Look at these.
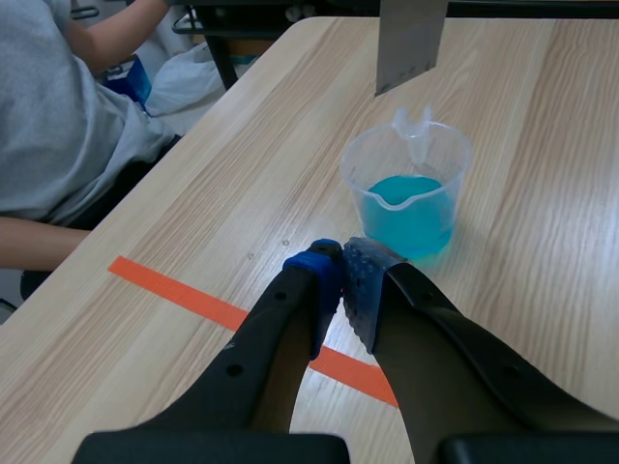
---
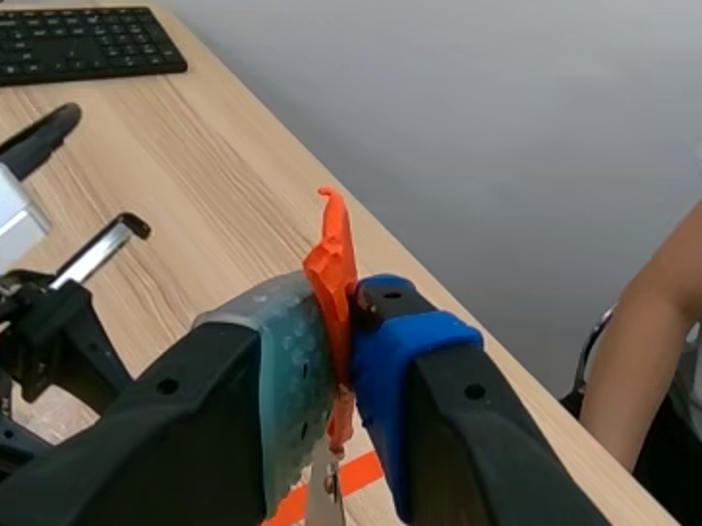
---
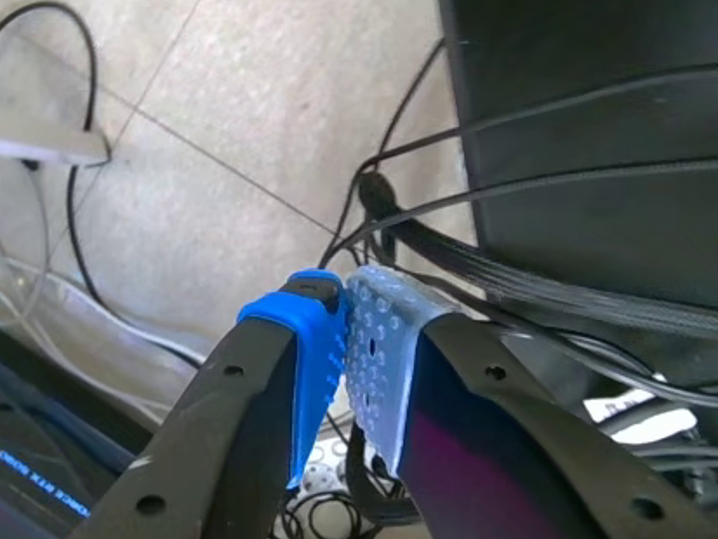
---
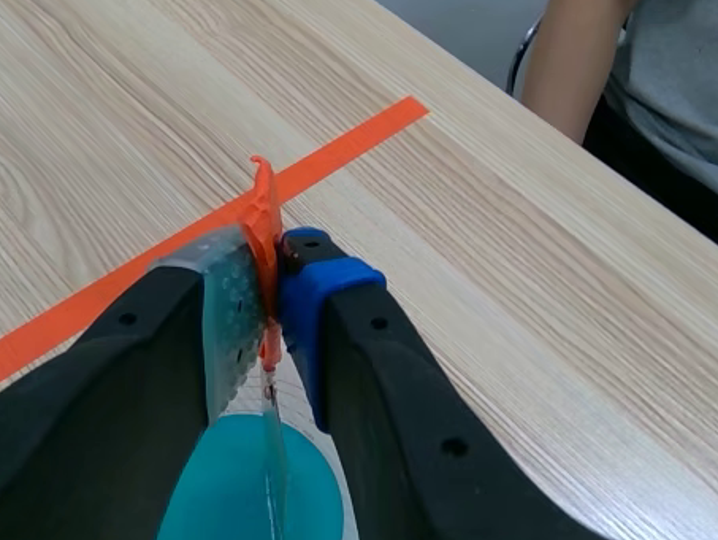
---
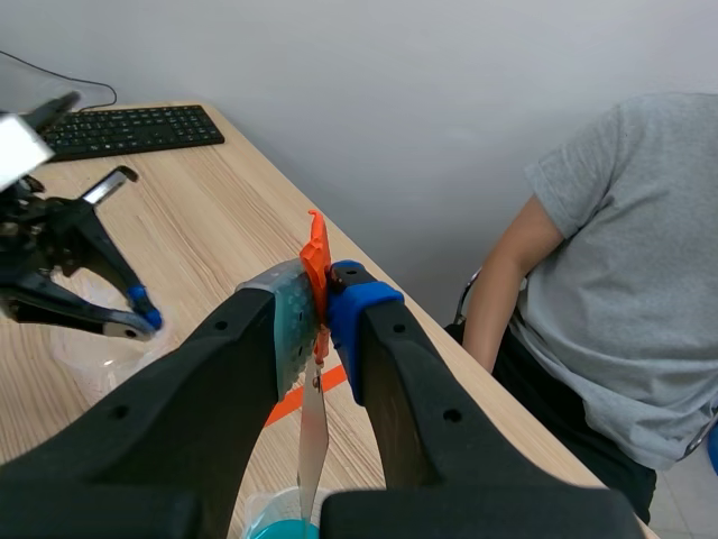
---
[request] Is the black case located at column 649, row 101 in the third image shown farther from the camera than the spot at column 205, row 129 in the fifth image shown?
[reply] No
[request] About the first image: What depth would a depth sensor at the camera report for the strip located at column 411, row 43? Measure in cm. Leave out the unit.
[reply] 19.6
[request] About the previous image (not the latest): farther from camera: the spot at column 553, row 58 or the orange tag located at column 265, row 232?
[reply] spot at column 553, row 58
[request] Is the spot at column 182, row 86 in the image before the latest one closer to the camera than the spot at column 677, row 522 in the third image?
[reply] No
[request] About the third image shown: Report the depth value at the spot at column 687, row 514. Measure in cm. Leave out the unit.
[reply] 6.7
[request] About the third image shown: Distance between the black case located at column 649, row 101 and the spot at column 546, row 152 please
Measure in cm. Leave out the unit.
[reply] 5.0
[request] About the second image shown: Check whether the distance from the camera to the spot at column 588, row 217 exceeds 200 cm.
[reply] No
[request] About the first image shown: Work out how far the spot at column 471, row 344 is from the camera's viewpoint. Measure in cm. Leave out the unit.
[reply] 7.1
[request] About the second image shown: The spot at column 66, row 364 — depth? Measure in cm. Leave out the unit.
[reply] 29.9
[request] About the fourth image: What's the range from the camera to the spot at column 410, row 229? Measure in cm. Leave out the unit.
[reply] 37.2
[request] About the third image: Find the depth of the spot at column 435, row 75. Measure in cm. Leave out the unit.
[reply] 81.2
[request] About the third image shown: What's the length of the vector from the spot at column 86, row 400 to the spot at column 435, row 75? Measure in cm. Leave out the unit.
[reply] 57.0
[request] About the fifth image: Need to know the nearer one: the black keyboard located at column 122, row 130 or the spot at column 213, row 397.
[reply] spot at column 213, row 397
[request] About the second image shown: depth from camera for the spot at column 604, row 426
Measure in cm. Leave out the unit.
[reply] 73.6
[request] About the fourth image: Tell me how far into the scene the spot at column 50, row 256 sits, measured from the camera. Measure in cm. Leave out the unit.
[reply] 32.1
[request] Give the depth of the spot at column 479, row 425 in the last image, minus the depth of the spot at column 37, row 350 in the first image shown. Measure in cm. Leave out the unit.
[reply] -28.4
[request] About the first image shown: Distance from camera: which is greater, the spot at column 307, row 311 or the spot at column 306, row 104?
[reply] spot at column 306, row 104
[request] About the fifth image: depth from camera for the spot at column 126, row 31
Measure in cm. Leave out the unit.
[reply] 80.1
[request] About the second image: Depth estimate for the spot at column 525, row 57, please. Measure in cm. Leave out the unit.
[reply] 90.4
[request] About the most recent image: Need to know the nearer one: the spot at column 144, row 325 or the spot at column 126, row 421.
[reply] spot at column 126, row 421
